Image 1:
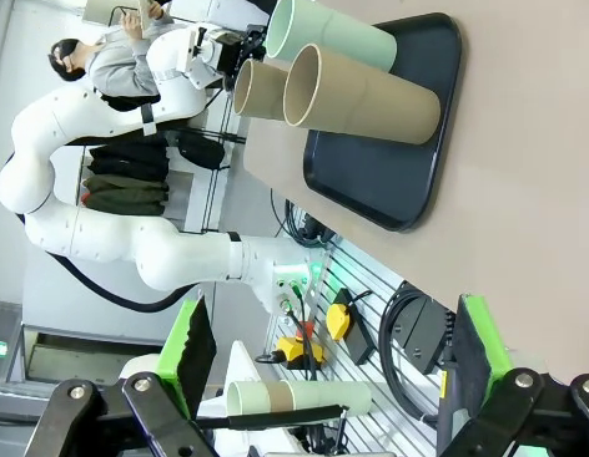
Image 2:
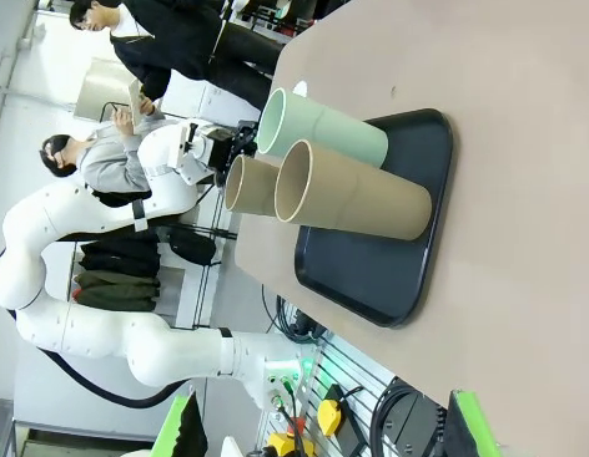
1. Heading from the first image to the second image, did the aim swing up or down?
up
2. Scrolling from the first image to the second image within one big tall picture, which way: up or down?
up
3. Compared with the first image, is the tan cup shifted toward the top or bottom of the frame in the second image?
bottom
